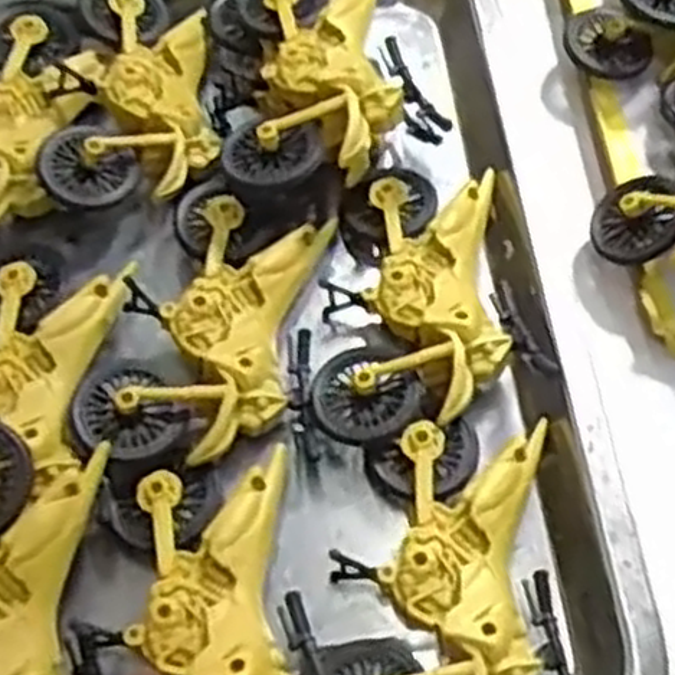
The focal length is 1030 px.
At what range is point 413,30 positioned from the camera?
0.453m

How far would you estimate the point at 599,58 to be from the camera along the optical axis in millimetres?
425

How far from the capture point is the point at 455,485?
34.9cm

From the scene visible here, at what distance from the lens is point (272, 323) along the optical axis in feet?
1.221

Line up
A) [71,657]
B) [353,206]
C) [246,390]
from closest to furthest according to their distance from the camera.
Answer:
[71,657]
[246,390]
[353,206]

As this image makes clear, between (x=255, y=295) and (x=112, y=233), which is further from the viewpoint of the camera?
(x=112, y=233)

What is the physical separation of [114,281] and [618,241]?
0.186 m

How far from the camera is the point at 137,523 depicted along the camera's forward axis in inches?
13.72

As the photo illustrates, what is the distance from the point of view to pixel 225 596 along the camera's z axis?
1.063 ft

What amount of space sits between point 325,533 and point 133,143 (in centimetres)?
16.7

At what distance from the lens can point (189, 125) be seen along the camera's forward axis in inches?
15.92

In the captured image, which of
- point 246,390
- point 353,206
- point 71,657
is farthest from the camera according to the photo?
point 353,206

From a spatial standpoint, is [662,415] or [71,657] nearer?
[71,657]

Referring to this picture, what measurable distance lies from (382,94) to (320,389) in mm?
111

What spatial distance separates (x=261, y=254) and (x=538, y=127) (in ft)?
0.442

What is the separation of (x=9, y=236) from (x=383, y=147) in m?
0.153

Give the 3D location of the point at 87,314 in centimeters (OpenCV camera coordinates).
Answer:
(-8.9, -0.8, 37.4)

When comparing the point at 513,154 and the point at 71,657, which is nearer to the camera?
the point at 71,657

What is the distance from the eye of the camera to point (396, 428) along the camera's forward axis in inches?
13.79

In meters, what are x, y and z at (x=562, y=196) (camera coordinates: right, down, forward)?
(0.091, -0.057, 0.413)

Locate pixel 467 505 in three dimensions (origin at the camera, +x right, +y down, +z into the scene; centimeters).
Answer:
(4.2, 5.4, 33.5)

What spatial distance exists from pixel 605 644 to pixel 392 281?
140 millimetres

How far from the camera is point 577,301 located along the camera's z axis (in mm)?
393
